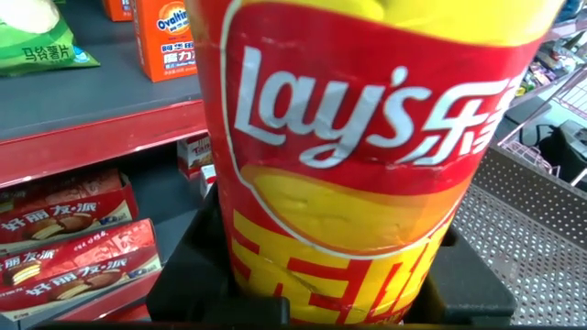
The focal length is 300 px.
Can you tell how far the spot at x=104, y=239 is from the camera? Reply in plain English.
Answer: The camera is 0.53 metres from the spot at x=104, y=239.
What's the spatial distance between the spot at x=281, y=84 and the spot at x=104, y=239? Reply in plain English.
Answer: 0.61 metres or so.
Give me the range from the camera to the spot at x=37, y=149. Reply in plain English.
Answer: That's 0.27 metres.
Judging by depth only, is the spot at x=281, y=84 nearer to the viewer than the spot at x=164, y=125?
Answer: yep
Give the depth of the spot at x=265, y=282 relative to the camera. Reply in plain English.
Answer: Depth: 0.07 metres.
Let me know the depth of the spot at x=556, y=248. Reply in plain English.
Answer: 0.50 metres, roughly.
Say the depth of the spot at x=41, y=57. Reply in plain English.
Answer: About 0.30 metres from the camera.
